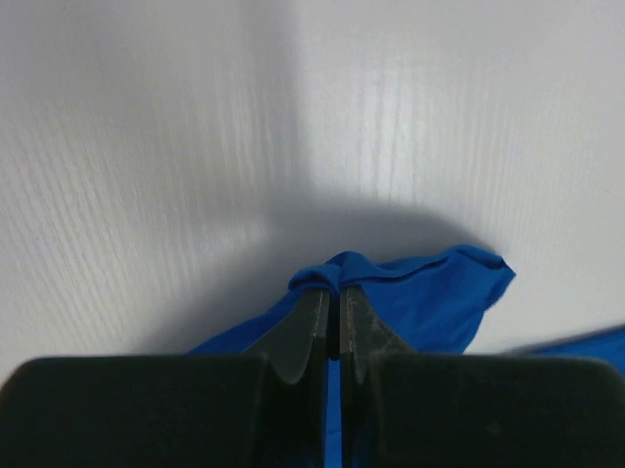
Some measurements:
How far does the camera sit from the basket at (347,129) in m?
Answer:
This photo doesn't show any basket.
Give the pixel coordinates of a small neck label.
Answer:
I can't find the small neck label in this picture.
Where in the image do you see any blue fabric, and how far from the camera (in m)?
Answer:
(424,292), 0.189 m
